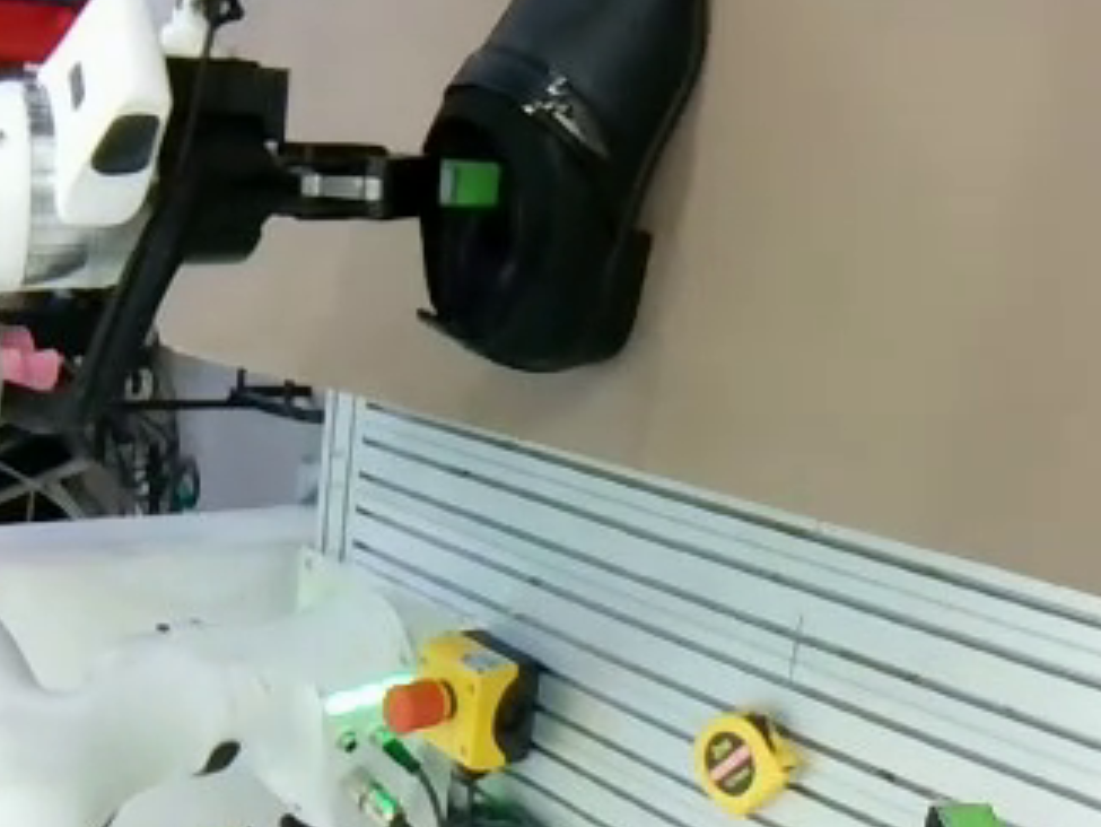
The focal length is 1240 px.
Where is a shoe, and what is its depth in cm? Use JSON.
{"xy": [577, 93], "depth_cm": 52.9}
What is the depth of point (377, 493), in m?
1.020
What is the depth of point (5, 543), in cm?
195.0
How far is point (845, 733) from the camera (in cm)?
69.1
